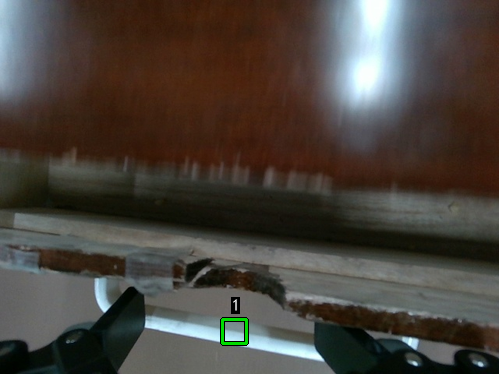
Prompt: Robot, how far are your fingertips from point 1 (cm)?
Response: Distance from the claw tips to point 1 is estimated at 1.8 centimeters.

